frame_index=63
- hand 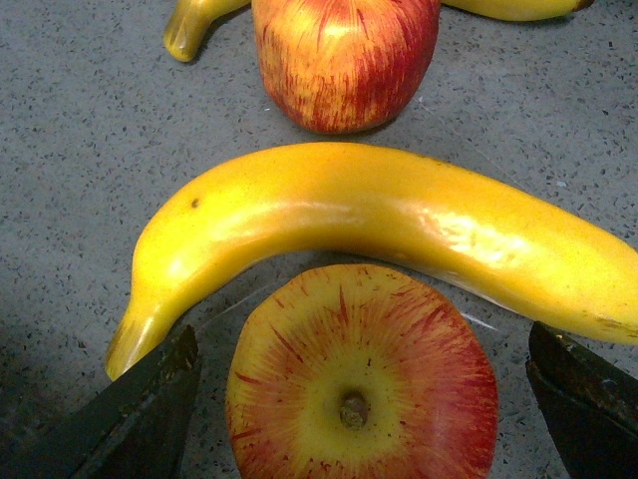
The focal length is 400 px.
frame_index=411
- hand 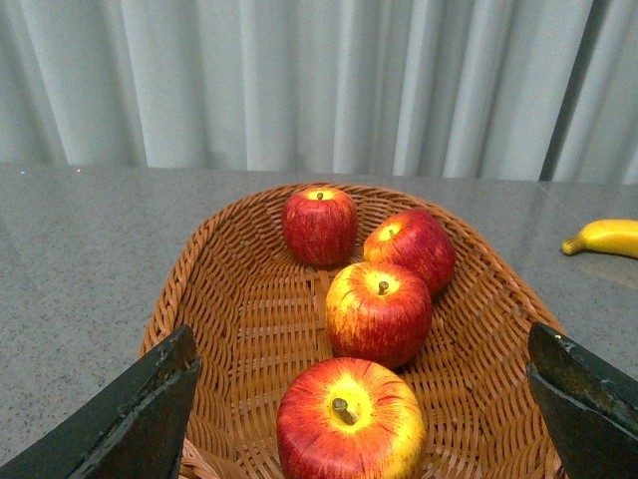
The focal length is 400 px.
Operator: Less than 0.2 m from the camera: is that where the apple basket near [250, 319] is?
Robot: no
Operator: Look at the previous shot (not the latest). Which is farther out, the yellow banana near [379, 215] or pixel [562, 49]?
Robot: pixel [562, 49]
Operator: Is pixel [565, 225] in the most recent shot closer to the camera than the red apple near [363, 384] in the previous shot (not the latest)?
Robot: no
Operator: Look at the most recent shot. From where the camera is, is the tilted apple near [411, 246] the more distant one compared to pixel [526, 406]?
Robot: yes
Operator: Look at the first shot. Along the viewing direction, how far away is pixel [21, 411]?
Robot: 0.151 m
